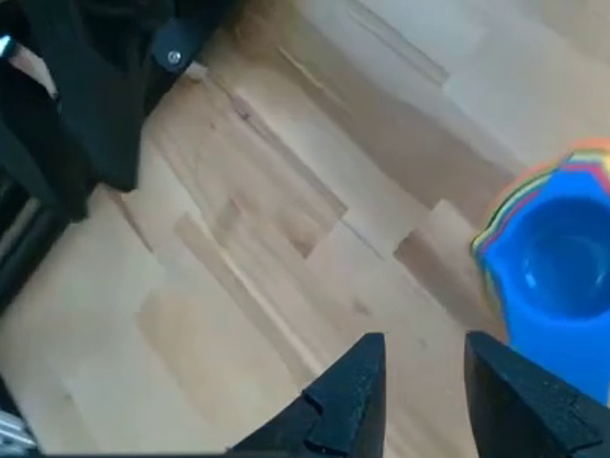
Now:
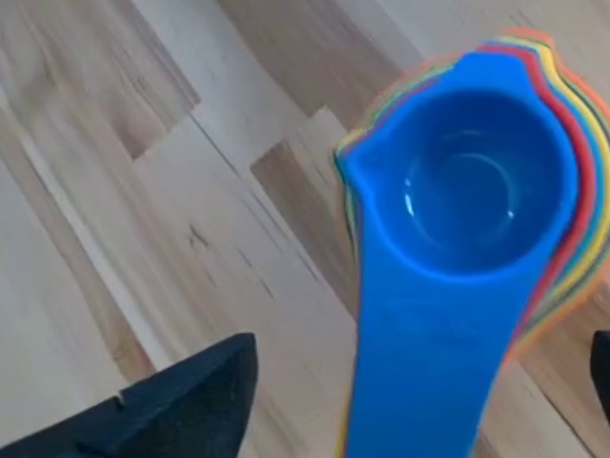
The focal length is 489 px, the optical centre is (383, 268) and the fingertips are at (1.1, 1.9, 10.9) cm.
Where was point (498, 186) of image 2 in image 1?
[591, 257]
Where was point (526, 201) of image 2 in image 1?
out of view
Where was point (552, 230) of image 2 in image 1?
out of view
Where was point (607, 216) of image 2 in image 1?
out of view
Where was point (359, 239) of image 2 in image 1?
[502, 306]
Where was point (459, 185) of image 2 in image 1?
[564, 260]
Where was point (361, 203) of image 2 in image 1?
[500, 282]
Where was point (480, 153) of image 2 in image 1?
[575, 236]
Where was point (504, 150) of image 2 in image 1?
[592, 233]
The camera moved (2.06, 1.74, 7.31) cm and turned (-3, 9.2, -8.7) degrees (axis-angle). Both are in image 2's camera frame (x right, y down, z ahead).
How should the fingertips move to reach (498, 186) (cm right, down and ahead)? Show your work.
In image 1: (591, 257)
Lens distortion: small
With the camera's turn undone = (591, 257) rotated by (3, -9.2, 8.7) degrees = (505, 257)
Shift in y = 257 − 186 = 71 px
Pixels from centre = 257 − 268 = -11 px
Depth = (focal length × move down − pixels from centre × move ahead) ÷ shift = (489 × 1.74 − (-11) × 7.31) ÷ 71 = (850.86 − (-80.41)) ÷ 71 = 931.27 ÷ 71 = 13.1 cm
Right of the camera = (x − centre x) × depth ÷ focal length = (498 − 383) × 13.1 ÷ 489 = 3.1 cm
Down from the camera = (y − centre y) × depth ÷ focal length = (186 − 268) × 13.1 ÷ 489 = -2.2 cm
From the fingertips = (right, down, depth) − fingertips = (3.1, -2.2, 13.1) − (1.1, 1.9, 10.9) = (2.0, -4.1, 2.2) cm
Between the fingers? no
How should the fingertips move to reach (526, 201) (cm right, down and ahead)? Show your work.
In image 1: out of view, so can't triangulate
Depth by eye ≈ 13.1 cm
Right of the camera = (x − centre x) × depth ÷ focal length = (526 − 383) × 13.1 ÷ 489 = 3.8 cm
Down from the camera = (y − centre y) × depth ÷ focal length = (201 − 268) × 13.1 ÷ 489 = -1.8 cm
From the fingertips = (right, down, depth) − fingertips = (3.8, -1.8, 13.1) − (1.1, 1.9, 10.9) = (2.7, -3.7, 2.2) cm
Between the fingers? no
